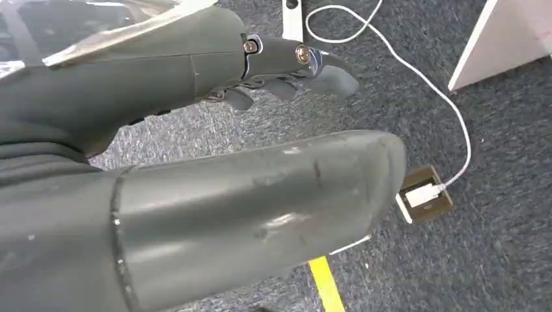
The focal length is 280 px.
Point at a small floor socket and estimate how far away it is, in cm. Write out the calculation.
Position in the image: (424, 204)
Endpoints: (410, 173), (432, 218)
Size in pixels = sqrt((432 - 410)^2 + (218 - 173)^2) = 50 px
Actual size ≈ 12.1 cm
Distance = focal length * actual size / size in pixels = 280 * 12.1 / 50 = 67.8 cm
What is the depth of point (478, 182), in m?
0.69
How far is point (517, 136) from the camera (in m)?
0.70
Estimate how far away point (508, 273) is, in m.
0.64
